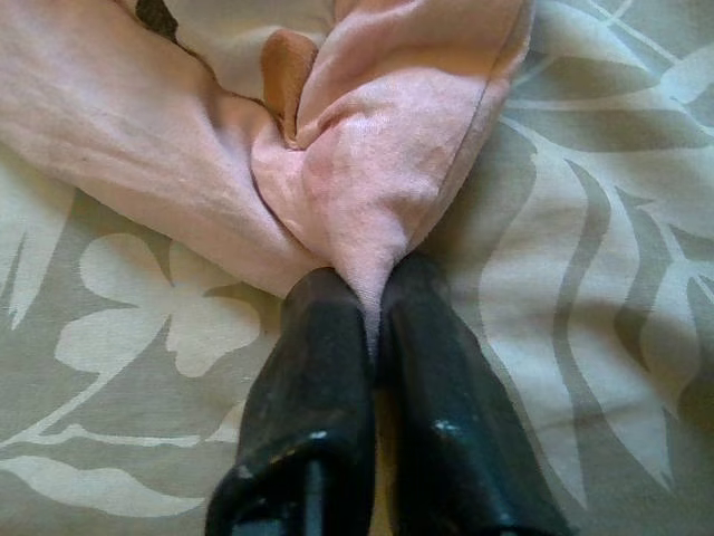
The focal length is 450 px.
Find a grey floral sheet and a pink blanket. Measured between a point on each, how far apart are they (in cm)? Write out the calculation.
Grey floral sheet: at (573, 242), depth: about 9.5 cm
Pink blanket: at (298, 136), depth: about 9.6 cm
Gap in the image plane: about 6.3 cm
Depth gap = 9.6 - 9.5 = 0.1 cm
Straight-line distance = sqrt(gap in the image plane^2 + depth gap^2) = sqrt(6.3^2 + 0.1^2) = 6.3 cm
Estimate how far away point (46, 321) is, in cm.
11.0
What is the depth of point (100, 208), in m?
0.114
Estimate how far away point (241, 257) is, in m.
0.102
